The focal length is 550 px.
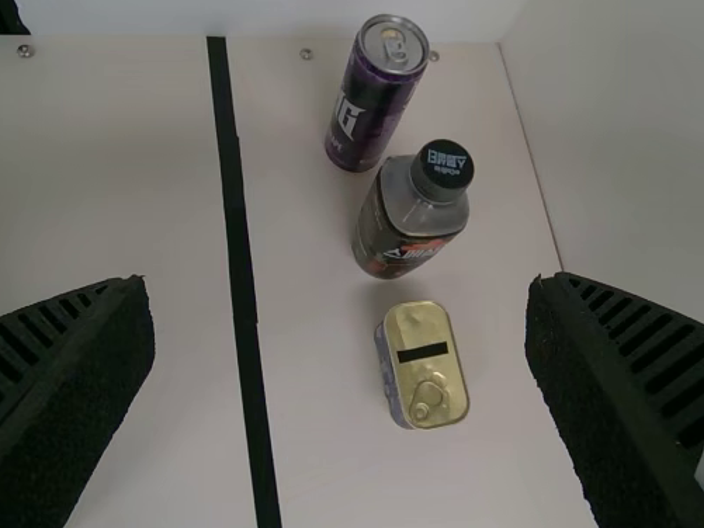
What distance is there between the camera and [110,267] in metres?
0.460

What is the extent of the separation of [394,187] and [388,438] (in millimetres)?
210

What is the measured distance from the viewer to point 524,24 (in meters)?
0.571

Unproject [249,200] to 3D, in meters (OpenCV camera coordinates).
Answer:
(-0.092, -0.058, 0.503)

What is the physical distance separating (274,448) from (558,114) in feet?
1.332

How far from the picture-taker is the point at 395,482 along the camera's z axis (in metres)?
0.449

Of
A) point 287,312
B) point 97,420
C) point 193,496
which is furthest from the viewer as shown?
point 287,312

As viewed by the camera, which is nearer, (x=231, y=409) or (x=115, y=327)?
(x=115, y=327)

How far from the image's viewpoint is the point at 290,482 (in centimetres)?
43.4

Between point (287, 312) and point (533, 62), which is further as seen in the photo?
point (533, 62)

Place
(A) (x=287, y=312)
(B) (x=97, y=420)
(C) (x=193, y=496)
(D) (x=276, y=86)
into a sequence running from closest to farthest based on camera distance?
(B) (x=97, y=420) < (C) (x=193, y=496) < (A) (x=287, y=312) < (D) (x=276, y=86)

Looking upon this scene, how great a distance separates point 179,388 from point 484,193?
33.9 cm

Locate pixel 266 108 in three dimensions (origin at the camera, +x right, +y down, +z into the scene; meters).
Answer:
(-0.083, -0.151, 0.537)

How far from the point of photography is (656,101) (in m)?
0.411

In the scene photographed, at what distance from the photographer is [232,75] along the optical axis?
0.541m

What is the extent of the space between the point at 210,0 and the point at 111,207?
0.688 ft

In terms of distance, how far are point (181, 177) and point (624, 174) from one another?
38.4cm

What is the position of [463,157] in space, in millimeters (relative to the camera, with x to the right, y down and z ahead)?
(74, -71, 365)

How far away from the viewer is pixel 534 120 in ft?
1.882

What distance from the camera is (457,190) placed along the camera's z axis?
358mm

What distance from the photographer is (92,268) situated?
18.00 inches

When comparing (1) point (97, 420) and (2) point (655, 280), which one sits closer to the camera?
(1) point (97, 420)

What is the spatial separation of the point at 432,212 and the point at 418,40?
0.441ft
